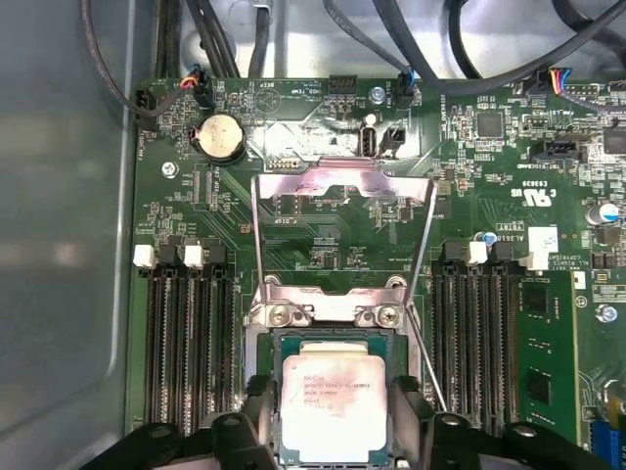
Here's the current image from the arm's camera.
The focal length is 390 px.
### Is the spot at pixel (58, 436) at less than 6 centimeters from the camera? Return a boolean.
false

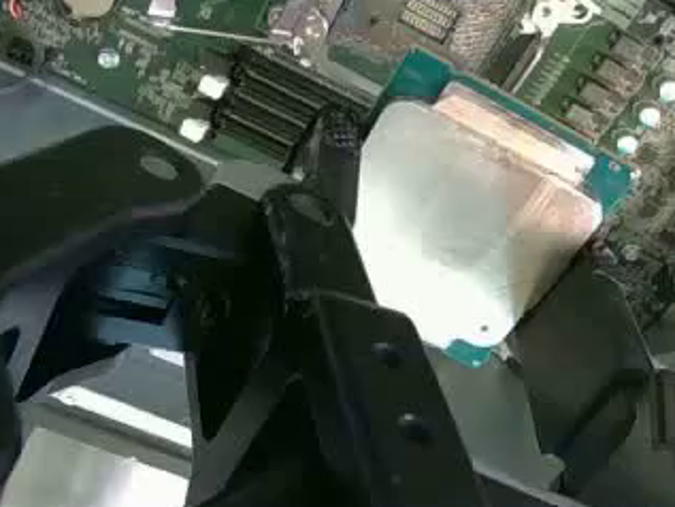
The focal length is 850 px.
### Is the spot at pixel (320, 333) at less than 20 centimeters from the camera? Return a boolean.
true

